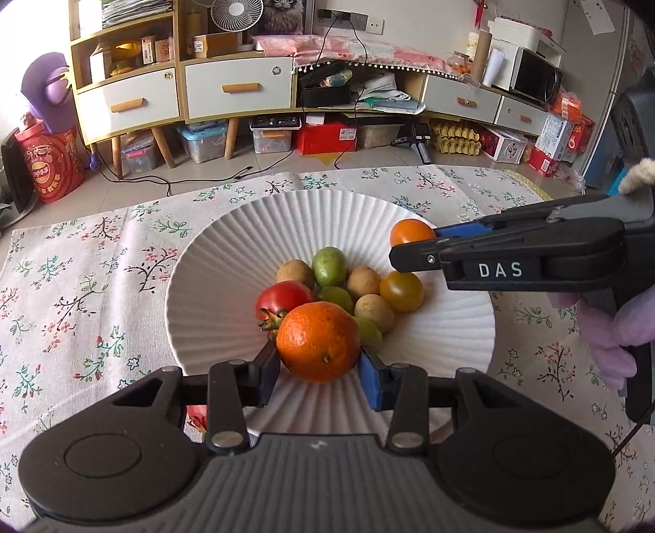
1. depth from camera for the mandarin at pixel x=317, y=342
In metres, please.
Around 0.131 m.
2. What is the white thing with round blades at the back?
An electric fan.
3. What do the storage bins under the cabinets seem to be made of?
They seem to be made of clear plastic.
4. Is the surface at x=268, y=207 in excess of 0.2 m from the lens?
Yep.
5. the depth at the white ribbed plate at pixel x=213, y=254, in metres?
Around 0.206 m.
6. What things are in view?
There is a plate of fruit and tomatoes on a patterned cloth, two black grippers, cabinets, a fan, a microwave, and assorted boxes and bins.
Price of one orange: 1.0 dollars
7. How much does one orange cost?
One orange costs 1.0 dollars.
